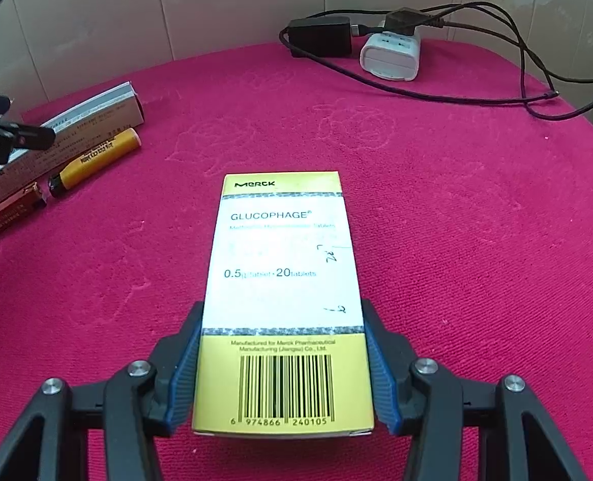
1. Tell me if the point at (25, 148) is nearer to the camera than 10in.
Yep
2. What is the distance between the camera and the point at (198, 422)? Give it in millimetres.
77mm.
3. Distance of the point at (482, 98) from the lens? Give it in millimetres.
234mm, roughly.
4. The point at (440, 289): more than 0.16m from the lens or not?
Nope
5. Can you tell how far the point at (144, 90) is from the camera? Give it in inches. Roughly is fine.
Somewhere near 11in.
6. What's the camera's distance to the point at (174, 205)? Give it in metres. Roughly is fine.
The camera is 0.17m from the point at (174, 205).
